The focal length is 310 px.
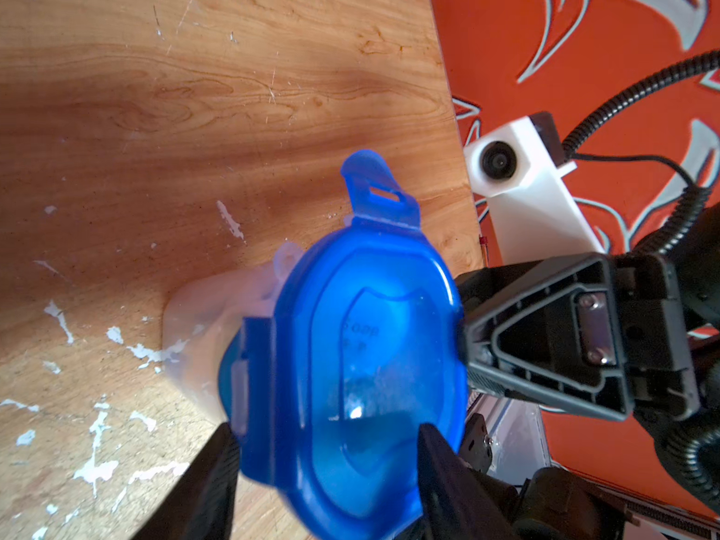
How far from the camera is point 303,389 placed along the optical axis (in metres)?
0.080

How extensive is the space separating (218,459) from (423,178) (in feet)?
1.150

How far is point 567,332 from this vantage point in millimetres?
150

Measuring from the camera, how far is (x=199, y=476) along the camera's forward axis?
7.0 centimetres

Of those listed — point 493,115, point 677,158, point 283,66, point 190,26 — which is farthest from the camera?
point 493,115

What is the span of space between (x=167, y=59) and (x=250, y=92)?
0.055 m

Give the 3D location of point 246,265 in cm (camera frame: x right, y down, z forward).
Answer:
(-7.9, -0.3, 20.8)

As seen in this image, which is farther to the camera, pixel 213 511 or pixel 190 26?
pixel 190 26

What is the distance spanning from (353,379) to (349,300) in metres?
0.022

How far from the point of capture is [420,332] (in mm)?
114

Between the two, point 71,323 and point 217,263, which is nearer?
point 71,323

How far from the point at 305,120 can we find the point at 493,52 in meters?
0.387

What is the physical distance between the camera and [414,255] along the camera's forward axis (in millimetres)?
109

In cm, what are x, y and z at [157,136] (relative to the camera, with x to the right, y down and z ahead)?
(-12.0, -7.4, 17.3)

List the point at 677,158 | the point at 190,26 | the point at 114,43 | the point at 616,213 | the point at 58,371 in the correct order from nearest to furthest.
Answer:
1. the point at 58,371
2. the point at 114,43
3. the point at 190,26
4. the point at 677,158
5. the point at 616,213

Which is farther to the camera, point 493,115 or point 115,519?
point 493,115

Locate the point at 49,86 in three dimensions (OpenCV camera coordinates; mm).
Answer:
(-155, -86, 139)

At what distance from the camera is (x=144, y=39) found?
0.170 m

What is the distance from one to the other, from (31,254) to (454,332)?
0.192 meters

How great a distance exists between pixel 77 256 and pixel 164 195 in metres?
0.053

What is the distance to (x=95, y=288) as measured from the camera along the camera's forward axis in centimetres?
14.8

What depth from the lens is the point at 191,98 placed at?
0.617 feet

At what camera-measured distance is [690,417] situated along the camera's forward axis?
0.158m
